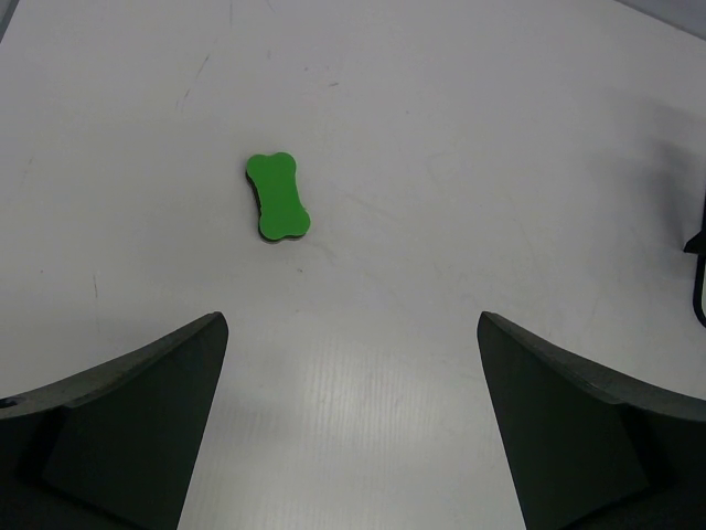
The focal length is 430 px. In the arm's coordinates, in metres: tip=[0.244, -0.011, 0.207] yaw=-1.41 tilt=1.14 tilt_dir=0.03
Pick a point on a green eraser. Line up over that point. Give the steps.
Green eraser: pixel (277, 198)
Spot straight below the gripper: (286, 352)
Offset right in the picture ~ -0.013 m
Offset up in the picture ~ 0.123 m
Picture right, in the arm's axes = (cos(yaw), sin(yaw)) = (cos(-1.41), sin(-1.41)) = (0.160, -0.987)
Picture up, in the arm's axes = (-sin(yaw), cos(yaw)) = (0.987, 0.160)
Move = offset right * picture right + offset up * picture up = -0.013 * (0.160, -0.987) + 0.123 * (0.987, 0.160) = (0.119, 0.033) m
New position = tip + move = (0.244, -0.011) + (0.119, 0.033) = (0.363, 0.022) m
Distance to move = sqrt(0.119**2 + 0.033**2) = 0.123 m
Already lined up (within 0.02 m)? 0.123 >= 0.02, so no
